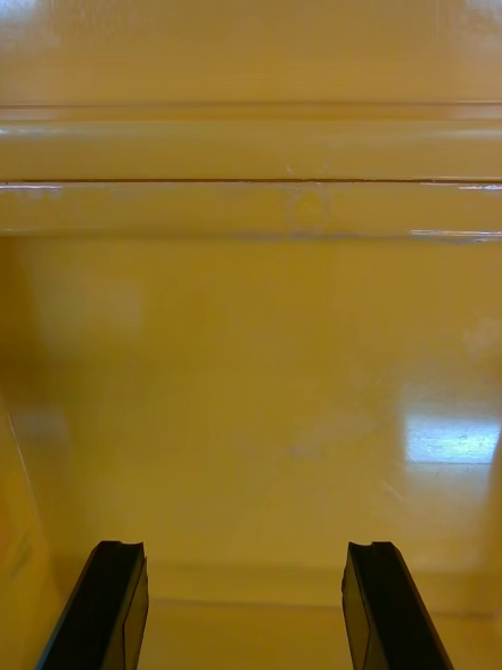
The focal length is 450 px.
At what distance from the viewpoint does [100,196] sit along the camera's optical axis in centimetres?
12.5

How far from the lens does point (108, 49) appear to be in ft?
0.540

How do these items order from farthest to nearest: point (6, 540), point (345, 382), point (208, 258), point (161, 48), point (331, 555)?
1. point (331, 555)
2. point (6, 540)
3. point (345, 382)
4. point (208, 258)
5. point (161, 48)

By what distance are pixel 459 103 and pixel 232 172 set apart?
10.6cm

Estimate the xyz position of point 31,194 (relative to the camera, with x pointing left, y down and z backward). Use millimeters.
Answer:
(62, -40, -126)

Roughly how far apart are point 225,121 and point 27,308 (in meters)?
0.146

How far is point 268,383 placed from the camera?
0.227 m

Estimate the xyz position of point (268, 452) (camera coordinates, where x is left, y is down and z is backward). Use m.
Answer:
(-0.009, 0.065, -0.246)

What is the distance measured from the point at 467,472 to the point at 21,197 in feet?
0.816

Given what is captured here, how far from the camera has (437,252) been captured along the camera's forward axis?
19.4 centimetres

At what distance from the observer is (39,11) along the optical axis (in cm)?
16.0

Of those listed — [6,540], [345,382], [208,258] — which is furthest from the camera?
[6,540]

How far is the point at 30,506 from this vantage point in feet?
0.875

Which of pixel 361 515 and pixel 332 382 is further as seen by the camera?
pixel 361 515

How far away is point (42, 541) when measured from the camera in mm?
281

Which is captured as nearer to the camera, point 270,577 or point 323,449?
point 323,449

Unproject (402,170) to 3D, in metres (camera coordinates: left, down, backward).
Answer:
(-0.040, -0.043, -0.118)

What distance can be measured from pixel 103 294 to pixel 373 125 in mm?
142

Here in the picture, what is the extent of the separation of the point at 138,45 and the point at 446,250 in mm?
147

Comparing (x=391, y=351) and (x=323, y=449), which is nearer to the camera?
(x=391, y=351)

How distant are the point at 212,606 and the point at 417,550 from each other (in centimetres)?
14.2

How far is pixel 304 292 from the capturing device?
0.205 m

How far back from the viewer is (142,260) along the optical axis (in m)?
0.201
